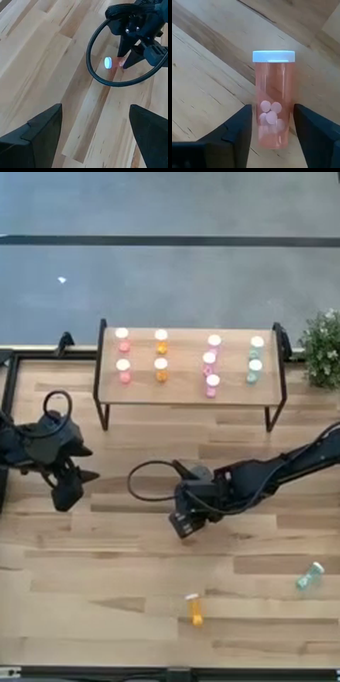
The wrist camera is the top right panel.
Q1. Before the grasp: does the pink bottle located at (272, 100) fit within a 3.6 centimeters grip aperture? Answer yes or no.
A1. yes

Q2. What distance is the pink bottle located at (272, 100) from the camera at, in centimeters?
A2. Looks like 10 centimeters.

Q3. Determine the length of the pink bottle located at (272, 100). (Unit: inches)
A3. About 3 inches, I think.

